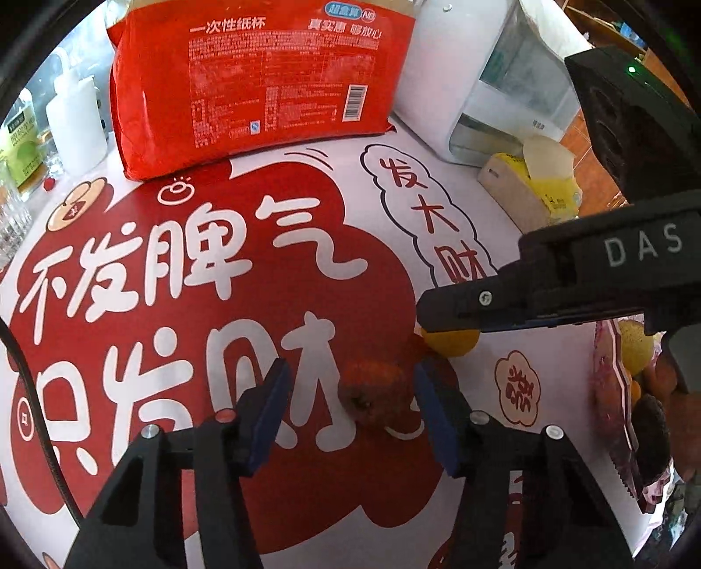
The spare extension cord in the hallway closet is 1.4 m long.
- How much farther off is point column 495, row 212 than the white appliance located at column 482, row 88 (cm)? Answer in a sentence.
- The gap is 7.8 centimetres.
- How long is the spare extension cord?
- 1.4 m
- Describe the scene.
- A table with a red and white surface printed with large Chinese characters holds a red package, a white appliance and a few other items towards the back. Black gripper jaws reach in from the bottom near a reddish-brown round object. A second black device marked DAS comes in from the right, next to a round yellow object.
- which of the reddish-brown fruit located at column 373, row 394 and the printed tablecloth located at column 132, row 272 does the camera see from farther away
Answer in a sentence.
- The printed tablecloth is more distant.
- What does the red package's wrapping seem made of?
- Plastic
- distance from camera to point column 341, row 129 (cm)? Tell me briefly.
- 23.4 centimetres, roughly.
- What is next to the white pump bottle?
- A large red package is standing next to the white pump bottle.
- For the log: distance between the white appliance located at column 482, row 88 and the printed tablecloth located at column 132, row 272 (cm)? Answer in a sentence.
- It comes to 33.0 centimetres.
